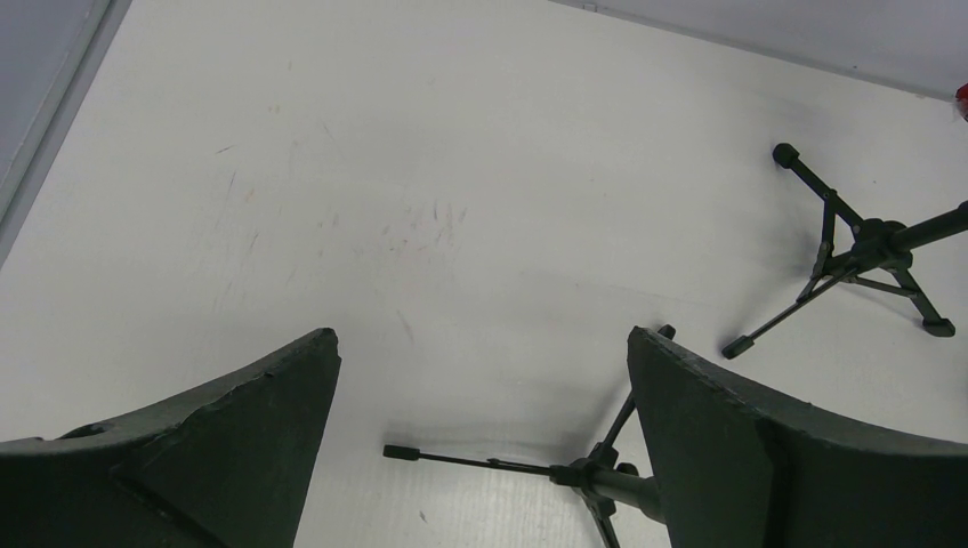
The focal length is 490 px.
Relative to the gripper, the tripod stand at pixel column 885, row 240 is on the right.
